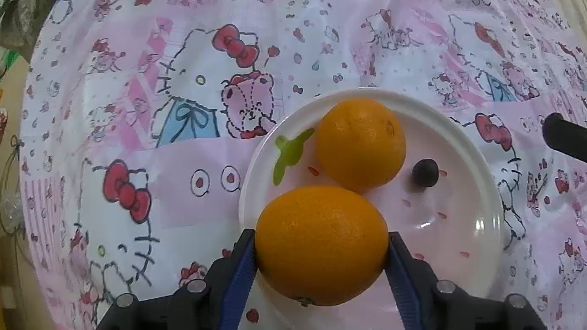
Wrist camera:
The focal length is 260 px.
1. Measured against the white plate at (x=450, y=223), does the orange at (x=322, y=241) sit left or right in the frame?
Left
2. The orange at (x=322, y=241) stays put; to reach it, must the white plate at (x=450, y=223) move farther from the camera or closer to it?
Closer
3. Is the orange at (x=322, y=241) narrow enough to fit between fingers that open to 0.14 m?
Yes
